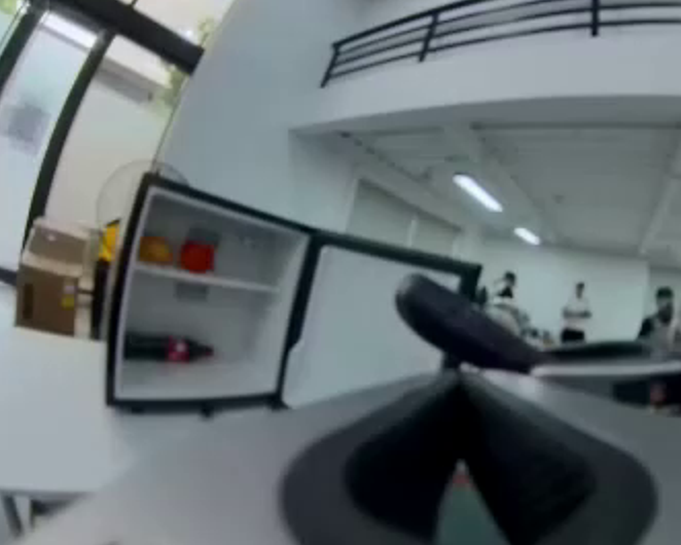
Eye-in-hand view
the surface at (180, 83) observed depth:
10 ft
estimated depth of the surface at (268, 68):
10 ft
Distance (the surface at (400, 87), the eggplant seen at (459, 319)):
9 ft
measured depth of the surface at (400, 99):
7 ft
the eggplant seen at (459, 319)/the surface at (400, 87) closer to camera:
the eggplant seen at (459, 319)
nearer to lens (the surface at (466, 249) / the surface at (577, 196)):
the surface at (577, 196)
the surface at (400, 97) range from camera:
7 ft
